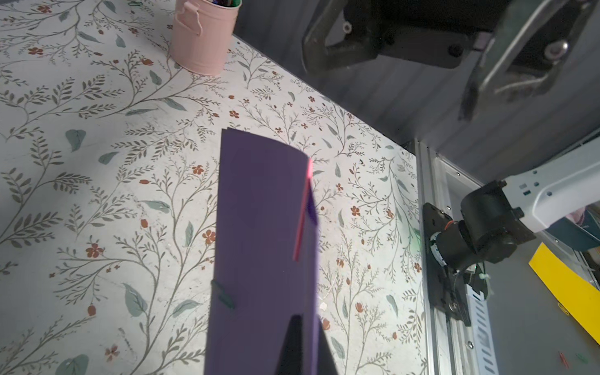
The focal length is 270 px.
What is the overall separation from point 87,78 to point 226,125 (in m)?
0.185

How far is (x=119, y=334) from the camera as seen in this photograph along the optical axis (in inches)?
9.57

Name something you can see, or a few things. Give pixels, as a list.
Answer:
- green paperclip [223,295]

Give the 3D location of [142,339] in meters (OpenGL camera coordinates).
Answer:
(-0.137, -0.123, -0.248)

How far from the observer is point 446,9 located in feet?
0.461

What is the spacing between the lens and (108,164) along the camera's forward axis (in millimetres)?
314

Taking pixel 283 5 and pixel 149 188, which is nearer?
pixel 149 188

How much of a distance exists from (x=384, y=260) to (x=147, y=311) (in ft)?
1.035

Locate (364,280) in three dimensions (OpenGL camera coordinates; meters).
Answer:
(0.090, -0.120, -0.388)

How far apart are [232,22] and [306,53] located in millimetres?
371

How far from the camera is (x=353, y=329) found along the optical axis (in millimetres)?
343

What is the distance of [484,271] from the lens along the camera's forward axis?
51.9cm

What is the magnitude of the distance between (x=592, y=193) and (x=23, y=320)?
59.1 cm

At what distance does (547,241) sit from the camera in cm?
71.1

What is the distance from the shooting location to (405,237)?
1.556 ft

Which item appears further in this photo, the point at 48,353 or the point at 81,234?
the point at 81,234

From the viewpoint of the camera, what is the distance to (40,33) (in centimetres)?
36.3

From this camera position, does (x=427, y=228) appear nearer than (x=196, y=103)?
No
